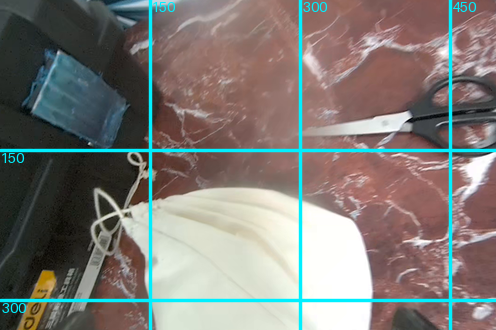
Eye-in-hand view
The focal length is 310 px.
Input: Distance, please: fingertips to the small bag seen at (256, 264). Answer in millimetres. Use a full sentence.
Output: The separation between the fingertips and the small bag seen at (256, 264) measures 83 mm.
